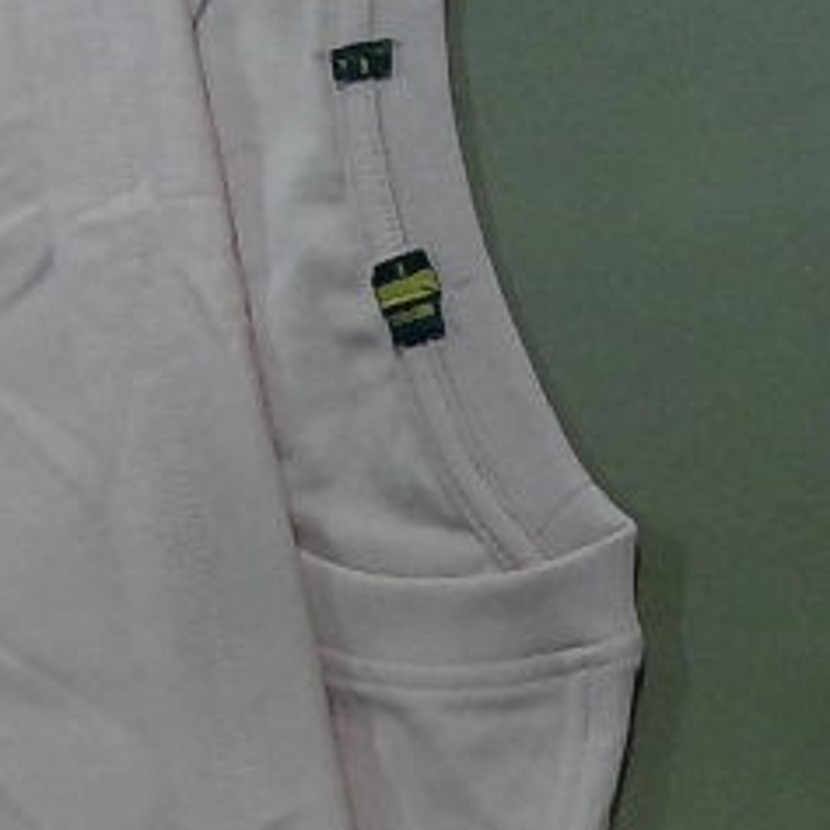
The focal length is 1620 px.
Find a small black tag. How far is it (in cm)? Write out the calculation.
Position in the image: (407, 281)
Edges: (397, 256), (425, 342)
Size in the image = sqrt((425 - 397)^2 + (342 - 256)^2) = 90 px
True size ≈ 1.8 cm
Distance from the camera = focal length * true size / size in the image = 1620 * 1.8 / 90 = 32.4 cm
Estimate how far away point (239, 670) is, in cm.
30.8
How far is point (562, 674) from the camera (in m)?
0.29
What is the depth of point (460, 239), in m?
0.31
